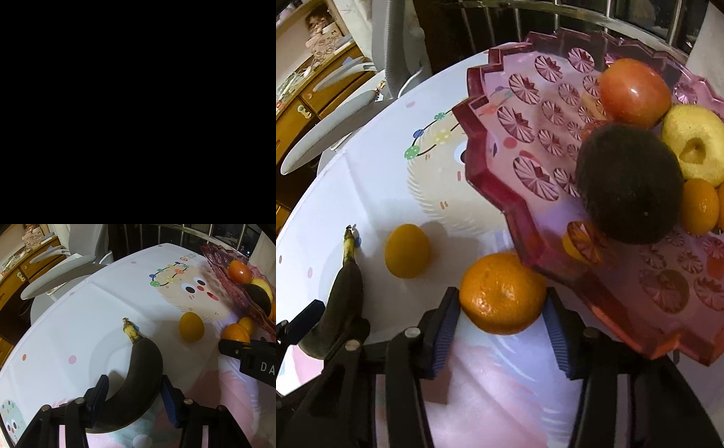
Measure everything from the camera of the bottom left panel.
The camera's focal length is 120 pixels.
the blackened banana at (141, 377) camera distance ... 10 centimetres
distance camera to the grey office chair at (64, 271) ... 23 centimetres
camera range to the spot at pixel (114, 330) ... 16 centimetres
spatial distance the blackened banana at (141, 377) to the grey office chair at (64, 271) ... 31 centimetres
